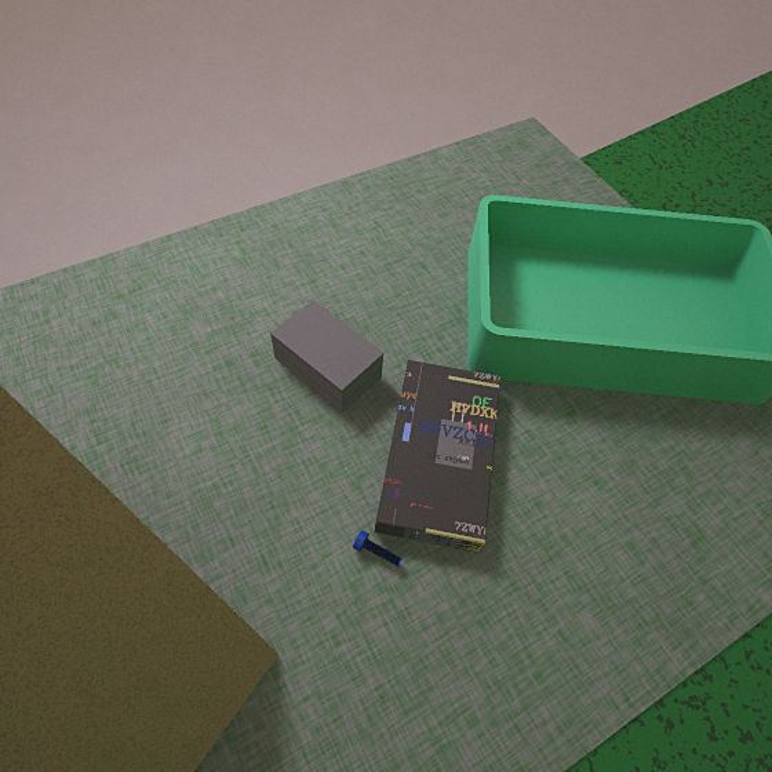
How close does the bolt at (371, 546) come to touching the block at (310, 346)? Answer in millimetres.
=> 82
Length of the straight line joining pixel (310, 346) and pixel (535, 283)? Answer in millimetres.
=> 184
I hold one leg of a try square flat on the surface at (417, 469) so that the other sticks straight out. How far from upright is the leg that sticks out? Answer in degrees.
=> 0
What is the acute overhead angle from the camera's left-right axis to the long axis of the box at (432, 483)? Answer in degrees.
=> 80
